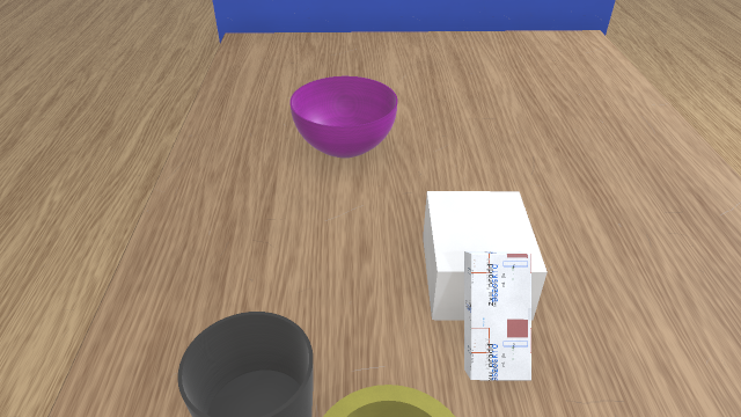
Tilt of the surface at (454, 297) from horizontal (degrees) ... 90
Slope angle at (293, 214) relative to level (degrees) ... 0
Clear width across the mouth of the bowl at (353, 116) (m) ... 0.113
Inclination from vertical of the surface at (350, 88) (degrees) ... 9
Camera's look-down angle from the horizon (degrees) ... 39
